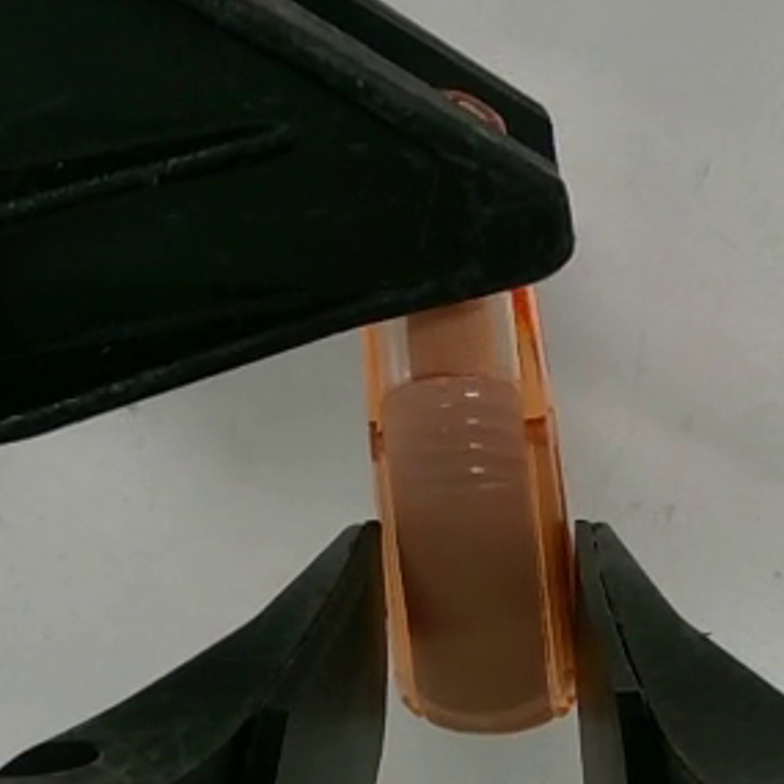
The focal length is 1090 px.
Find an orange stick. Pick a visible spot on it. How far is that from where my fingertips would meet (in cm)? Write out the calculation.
Where the fingertips would meet: at (484, 547), depth ≈ 14.9 cm
Orange stick: at (469, 537), depth ≈ 14.0 cm
Forward = object depth - fingertip depth = 14.0 - 14.9 = -0.9 cm
Right of the fingertips ≈ -0.2 cm
Down from the fingertips ≈ -0.2 cm
Total distance = √(forward² + right² + down²) = √((-0.9)² + (-0.2)² + (-0.2)²) = 0.9 cm
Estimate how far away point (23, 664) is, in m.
0.291
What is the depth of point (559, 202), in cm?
12.8
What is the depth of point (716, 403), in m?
0.218
